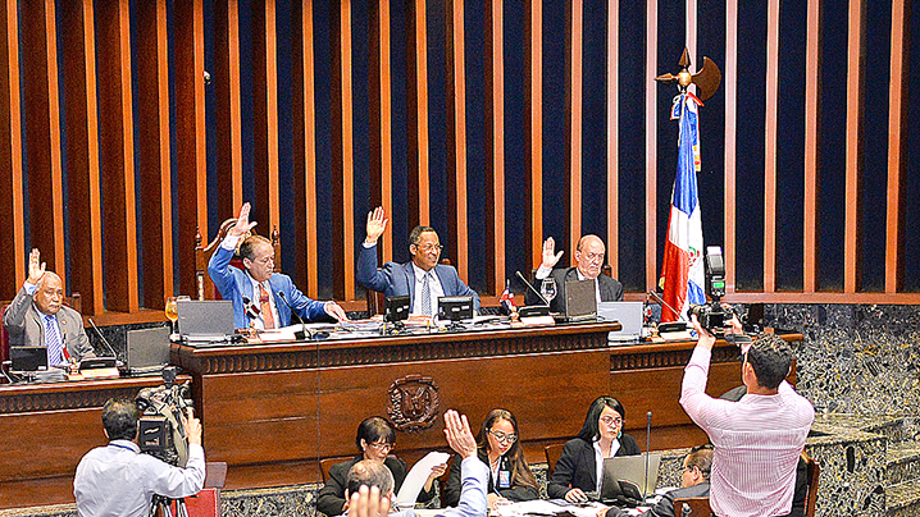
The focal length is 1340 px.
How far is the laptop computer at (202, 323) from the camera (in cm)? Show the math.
Edge pixels: (177, 321), (234, 321)
Real size: about 27.6 cm
Size in pixels = 234 - 177 = 57 px
Depth = focal length * real size / size in pixels = 1340 * 27.6 / 57 = 648.8 cm
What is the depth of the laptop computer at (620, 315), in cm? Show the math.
Edge pixels: (597, 316), (643, 316)
Real size: about 25.3 cm
Size in pixels = 643 - 597 = 46 px
Depth = focal length * real size / size in pixels = 1340 * 25.3 / 46 = 737.0 cm
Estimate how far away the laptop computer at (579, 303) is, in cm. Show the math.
Edge pixels: (580, 280), (580, 321)
Real size: about 22.3 cm
Size in pixels = 321 - 280 = 41 px
Depth = focal length * real size / size in pixels = 1340 * 22.3 / 41 = 728.8 cm
